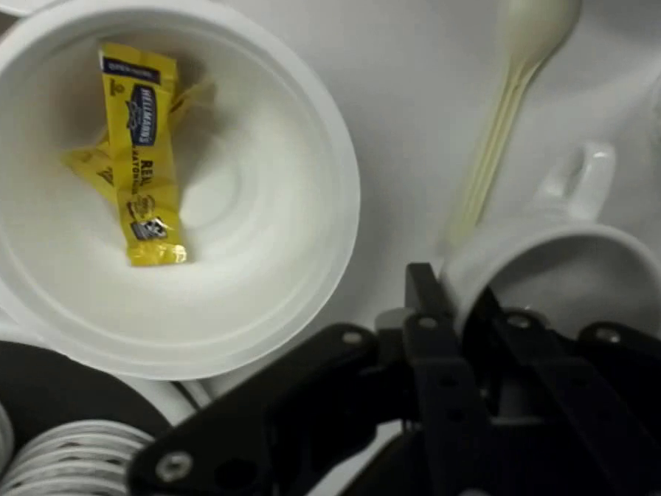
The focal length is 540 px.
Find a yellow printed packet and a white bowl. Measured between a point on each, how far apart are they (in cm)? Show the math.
Yellow printed packet: at (139, 72), depth ~ 20.9 cm
White bowl: at (171, 321), depth ~ 25.3 cm
Difference across the image ~ 10.3 cm
Depth difference = 25.3 - 20.9 = 4.4 cm
Total distance = sqrt(difference across the image**2 + depth difference**2) = sqrt(10.3**2 + 4.4**2) = 11.2 cm
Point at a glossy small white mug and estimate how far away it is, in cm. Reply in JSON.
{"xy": [565, 268], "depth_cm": 16.6}
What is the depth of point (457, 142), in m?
0.276
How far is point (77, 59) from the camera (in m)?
0.200
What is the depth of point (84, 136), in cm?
24.3
